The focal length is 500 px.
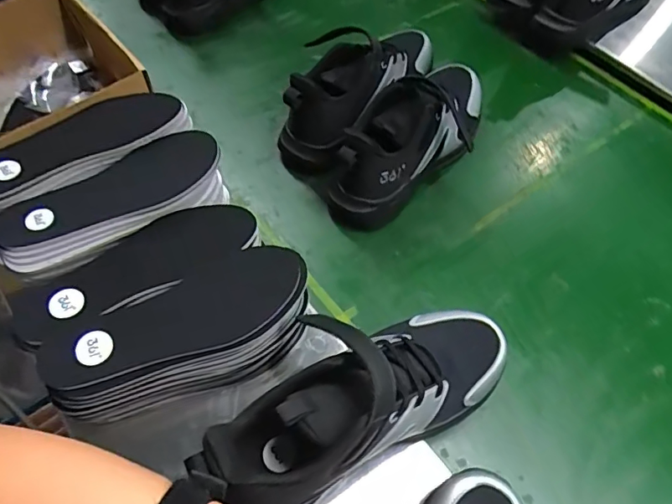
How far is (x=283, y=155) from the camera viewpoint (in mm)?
618

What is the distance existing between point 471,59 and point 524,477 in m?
0.550

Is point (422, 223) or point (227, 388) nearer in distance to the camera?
point (227, 388)

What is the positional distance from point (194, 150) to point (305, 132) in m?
0.141

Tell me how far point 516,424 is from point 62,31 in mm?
665

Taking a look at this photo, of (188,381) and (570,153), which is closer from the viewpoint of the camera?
(188,381)

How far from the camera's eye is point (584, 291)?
0.537 m

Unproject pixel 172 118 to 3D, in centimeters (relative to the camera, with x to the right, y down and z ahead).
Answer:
(-16.0, -13.1, 48.6)

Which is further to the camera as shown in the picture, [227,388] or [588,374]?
[588,374]

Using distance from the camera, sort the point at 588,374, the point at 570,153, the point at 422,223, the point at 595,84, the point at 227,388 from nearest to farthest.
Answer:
the point at 227,388 < the point at 588,374 < the point at 422,223 < the point at 570,153 < the point at 595,84

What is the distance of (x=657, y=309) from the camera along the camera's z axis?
0.524 m

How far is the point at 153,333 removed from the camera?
397 mm

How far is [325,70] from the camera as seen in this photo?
1.962 feet

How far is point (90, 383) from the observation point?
36.9 cm

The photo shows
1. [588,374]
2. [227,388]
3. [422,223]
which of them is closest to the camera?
[227,388]

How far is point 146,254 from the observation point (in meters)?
0.437

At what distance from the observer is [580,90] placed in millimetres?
714

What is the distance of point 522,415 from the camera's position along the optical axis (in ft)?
1.528

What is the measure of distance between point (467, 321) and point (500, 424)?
0.360 feet

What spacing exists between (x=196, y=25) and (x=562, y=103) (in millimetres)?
550

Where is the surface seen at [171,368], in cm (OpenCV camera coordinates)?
(-13.0, 9.2, 39.1)

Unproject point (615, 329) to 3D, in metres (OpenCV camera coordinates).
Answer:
(0.288, 0.080, 0.511)

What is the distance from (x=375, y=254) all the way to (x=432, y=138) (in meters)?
0.148
